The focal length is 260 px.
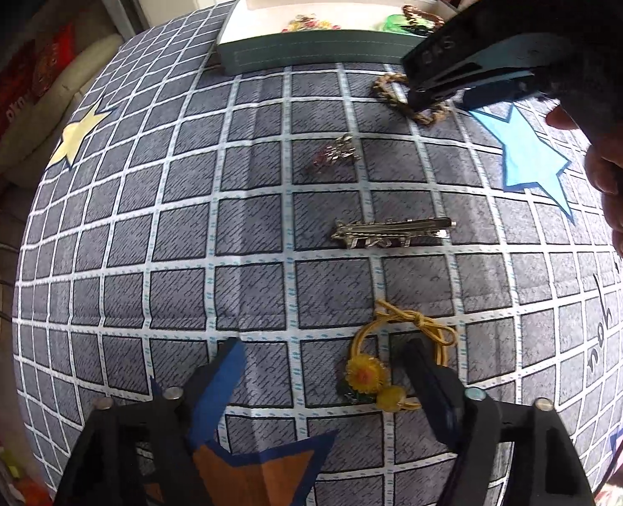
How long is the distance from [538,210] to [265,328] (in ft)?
0.669

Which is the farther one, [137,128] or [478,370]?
[137,128]

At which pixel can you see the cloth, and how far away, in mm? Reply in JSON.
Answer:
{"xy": [254, 237], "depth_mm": 136}

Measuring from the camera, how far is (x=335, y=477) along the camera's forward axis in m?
0.096

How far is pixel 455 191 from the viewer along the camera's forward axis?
0.460 feet

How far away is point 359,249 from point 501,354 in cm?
10.4

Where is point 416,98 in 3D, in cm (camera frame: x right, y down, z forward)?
(6.8, -10.5, 14.1)

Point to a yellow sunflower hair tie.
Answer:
[384, 363]

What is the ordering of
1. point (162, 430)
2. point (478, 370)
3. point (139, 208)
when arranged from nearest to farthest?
point (162, 430) → point (478, 370) → point (139, 208)

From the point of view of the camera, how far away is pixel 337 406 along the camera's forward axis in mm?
109

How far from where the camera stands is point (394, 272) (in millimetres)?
127

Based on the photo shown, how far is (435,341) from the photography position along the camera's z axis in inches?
4.44

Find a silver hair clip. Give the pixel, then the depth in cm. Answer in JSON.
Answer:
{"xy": [393, 231], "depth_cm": 12.8}

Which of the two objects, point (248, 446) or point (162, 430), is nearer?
point (162, 430)

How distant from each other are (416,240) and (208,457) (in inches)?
6.57

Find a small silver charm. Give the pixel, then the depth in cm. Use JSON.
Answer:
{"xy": [338, 153], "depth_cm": 14.3}

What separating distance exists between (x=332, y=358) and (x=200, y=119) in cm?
18.8

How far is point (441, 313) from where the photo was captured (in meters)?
0.119

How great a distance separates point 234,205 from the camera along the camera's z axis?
14.1 cm

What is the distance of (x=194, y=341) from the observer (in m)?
0.120

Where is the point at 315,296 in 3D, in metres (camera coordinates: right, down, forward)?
(0.002, 0.021, 0.125)
